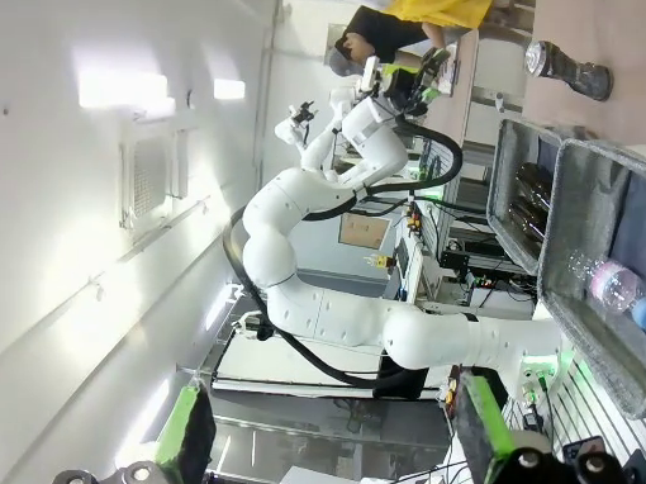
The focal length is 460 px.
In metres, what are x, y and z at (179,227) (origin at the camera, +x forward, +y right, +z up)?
(3.533, -1.145, 0.124)

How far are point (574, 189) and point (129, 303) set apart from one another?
2.862m

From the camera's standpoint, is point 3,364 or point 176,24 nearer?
point 3,364

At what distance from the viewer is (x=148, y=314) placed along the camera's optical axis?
3.181m

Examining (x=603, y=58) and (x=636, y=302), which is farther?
(x=603, y=58)

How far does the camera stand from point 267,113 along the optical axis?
5.549m

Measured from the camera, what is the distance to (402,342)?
2.921 ft

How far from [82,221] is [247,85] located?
3.043 m

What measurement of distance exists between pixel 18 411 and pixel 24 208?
989 millimetres

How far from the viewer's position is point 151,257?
3137 millimetres

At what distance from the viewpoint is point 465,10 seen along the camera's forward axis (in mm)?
2077

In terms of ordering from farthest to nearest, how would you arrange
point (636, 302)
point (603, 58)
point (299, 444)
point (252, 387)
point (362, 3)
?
point (252, 387) > point (299, 444) > point (362, 3) > point (603, 58) > point (636, 302)

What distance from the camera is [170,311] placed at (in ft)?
11.539

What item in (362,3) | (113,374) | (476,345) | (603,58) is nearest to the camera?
(603,58)

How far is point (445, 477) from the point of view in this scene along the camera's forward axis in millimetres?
1085

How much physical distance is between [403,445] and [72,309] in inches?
108.91

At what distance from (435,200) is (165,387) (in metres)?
2.635

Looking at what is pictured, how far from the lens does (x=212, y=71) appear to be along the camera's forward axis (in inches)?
151.80

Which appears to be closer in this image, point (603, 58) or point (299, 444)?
point (603, 58)

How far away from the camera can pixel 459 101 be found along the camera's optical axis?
2.191m

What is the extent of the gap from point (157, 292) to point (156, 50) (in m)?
1.752

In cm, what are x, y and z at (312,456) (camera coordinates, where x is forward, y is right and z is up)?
(347.6, -8.9, -175.8)

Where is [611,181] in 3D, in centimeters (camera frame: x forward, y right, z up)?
(50.9, 37.2, 8.3)
